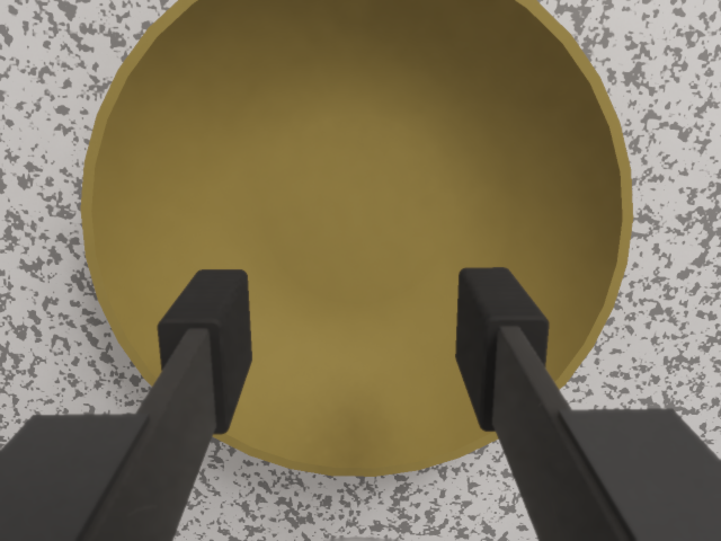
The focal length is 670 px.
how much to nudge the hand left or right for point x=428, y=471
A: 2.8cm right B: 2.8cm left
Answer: A
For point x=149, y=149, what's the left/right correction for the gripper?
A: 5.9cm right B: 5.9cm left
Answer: B
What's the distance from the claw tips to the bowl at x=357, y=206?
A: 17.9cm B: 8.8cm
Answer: B
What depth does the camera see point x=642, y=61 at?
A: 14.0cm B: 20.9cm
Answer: B
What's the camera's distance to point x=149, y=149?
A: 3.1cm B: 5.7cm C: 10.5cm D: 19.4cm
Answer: D
